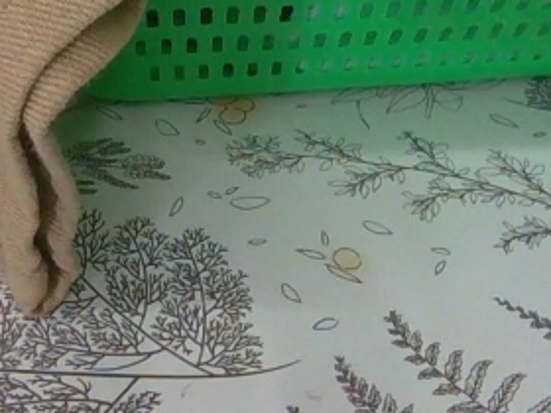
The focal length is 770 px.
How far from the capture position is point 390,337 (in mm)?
200

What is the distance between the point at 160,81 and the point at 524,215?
11.2 cm

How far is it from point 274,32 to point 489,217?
0.080 m

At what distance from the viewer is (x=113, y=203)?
218mm

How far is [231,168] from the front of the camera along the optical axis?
0.231 m

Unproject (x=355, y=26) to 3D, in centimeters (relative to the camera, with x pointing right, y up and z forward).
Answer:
(2.1, 5.0, 21.4)

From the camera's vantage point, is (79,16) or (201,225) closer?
(79,16)

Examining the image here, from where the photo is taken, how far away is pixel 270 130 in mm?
242

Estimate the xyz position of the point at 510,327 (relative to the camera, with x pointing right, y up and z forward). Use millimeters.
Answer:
(58, -30, 206)

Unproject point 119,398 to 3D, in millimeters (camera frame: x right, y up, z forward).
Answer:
(-37, -46, 181)

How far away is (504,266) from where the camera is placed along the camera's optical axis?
217mm

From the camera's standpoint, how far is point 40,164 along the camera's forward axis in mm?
146

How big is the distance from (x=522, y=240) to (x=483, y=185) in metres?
0.021

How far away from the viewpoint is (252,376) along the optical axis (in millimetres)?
189

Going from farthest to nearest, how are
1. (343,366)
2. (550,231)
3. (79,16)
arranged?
(550,231)
(343,366)
(79,16)

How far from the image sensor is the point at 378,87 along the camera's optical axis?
0.850 feet

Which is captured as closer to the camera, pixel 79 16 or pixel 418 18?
pixel 79 16

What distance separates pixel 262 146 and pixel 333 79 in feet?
0.098

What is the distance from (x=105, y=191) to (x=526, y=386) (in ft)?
0.397

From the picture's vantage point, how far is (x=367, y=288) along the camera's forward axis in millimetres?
208

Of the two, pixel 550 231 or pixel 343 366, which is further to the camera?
pixel 550 231

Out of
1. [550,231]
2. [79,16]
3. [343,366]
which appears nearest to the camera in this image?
[79,16]

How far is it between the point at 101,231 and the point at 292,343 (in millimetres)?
61
